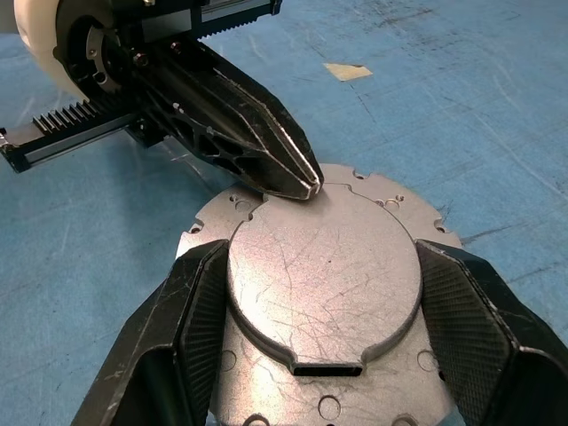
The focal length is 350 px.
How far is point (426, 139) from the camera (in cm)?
19.6
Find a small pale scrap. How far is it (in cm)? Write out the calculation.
Pixel: (346, 73)
Edge pixels: (331, 72), (371, 74)
Size in the image = √((371 - 331)² + (74 - 72)²) = 40 px
Physical size ≈ 2.8 cm
Depth = focal length · physical size / size in the image = 350 · 2.8 / 40 = 24.5 cm
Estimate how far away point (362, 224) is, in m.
0.10
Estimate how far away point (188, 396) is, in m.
0.07
